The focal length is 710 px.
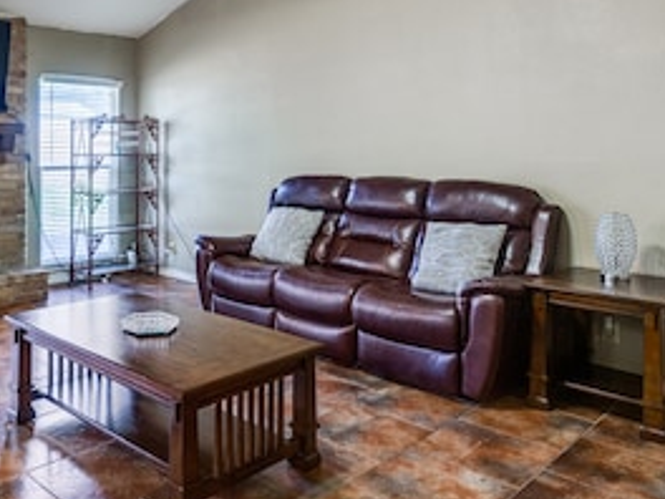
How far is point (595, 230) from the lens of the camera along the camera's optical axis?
4.12m

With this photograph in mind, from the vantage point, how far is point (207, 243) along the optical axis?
4.93 metres

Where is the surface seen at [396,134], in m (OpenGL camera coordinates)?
(0.41, 0.80, -4.92)

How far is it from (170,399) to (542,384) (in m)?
2.12

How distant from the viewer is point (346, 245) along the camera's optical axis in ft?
15.7

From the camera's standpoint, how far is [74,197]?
6.13 m

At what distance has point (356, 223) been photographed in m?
4.86

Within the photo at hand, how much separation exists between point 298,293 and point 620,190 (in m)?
1.84

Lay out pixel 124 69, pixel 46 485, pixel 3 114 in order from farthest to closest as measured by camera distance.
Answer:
pixel 124 69
pixel 3 114
pixel 46 485

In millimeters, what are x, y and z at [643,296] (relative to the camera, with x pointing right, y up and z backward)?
(1338, -174, -3537)

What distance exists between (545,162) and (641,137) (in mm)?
512

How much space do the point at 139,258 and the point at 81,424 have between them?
3634mm

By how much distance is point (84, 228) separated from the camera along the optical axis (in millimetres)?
6241

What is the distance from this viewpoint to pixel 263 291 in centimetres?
450

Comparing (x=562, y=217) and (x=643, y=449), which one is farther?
(x=562, y=217)

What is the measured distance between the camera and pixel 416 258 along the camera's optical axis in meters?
4.50

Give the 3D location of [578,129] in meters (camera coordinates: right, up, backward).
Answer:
(1.33, 0.70, -4.22)

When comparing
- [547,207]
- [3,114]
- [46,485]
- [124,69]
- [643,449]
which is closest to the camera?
[46,485]

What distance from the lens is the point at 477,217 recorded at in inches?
173

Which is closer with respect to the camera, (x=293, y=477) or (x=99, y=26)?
(x=293, y=477)

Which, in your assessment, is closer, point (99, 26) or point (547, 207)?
point (547, 207)

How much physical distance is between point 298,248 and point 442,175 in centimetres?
104

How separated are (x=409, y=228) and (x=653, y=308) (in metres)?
1.52
